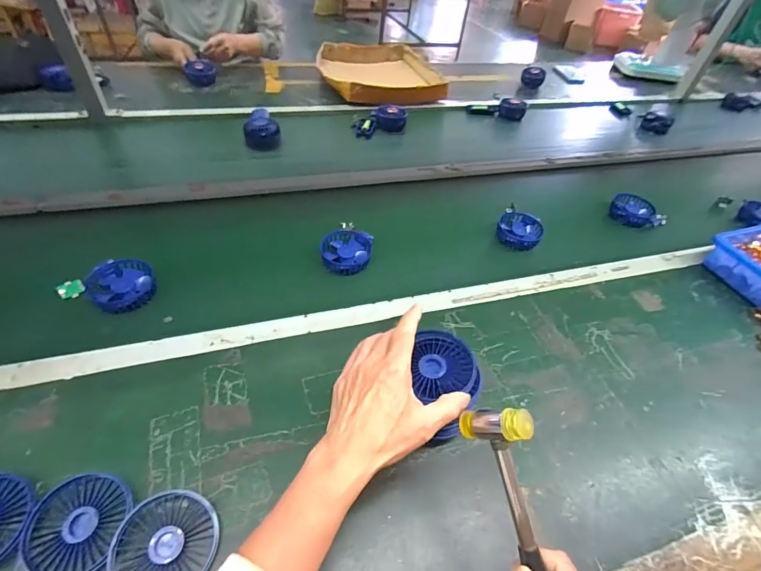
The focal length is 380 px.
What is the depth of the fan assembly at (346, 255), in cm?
67.3
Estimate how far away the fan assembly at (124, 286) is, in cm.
57.9
